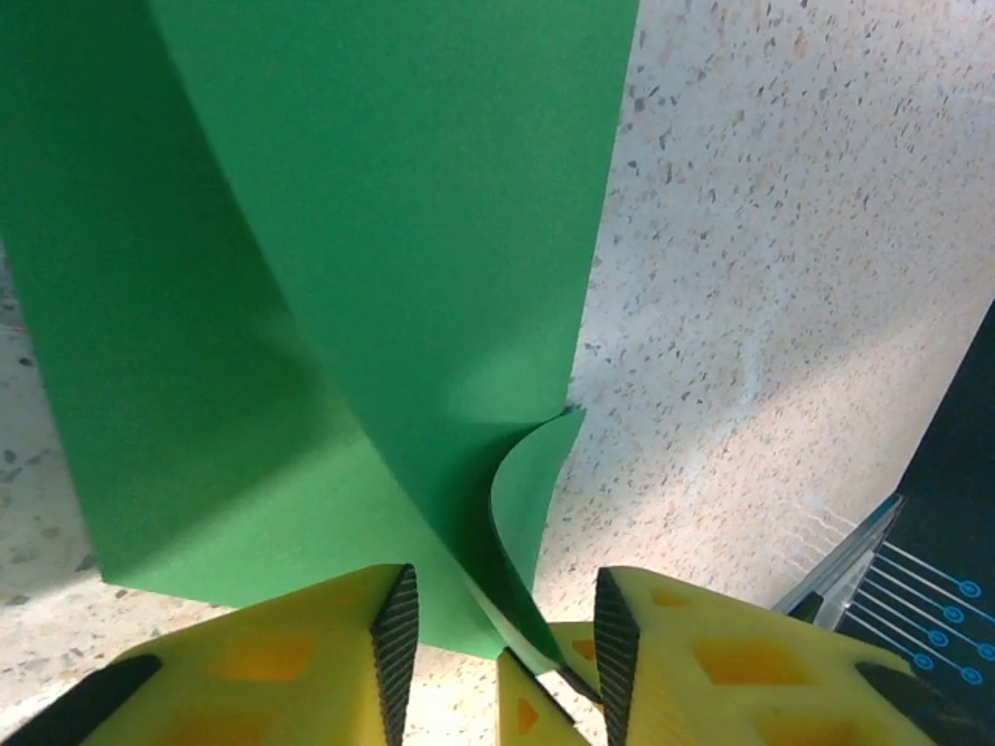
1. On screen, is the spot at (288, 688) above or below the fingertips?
The spot at (288, 688) appears below the fingertips in the picture.
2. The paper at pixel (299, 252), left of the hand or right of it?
Left, that's it.
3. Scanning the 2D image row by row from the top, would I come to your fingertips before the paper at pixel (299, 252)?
No.
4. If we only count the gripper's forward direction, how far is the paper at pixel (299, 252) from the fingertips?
1.6 cm in the pointing direction.
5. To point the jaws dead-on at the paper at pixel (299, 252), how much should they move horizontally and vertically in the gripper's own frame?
It's 3.0 cm to the left and 4.9 cm up.
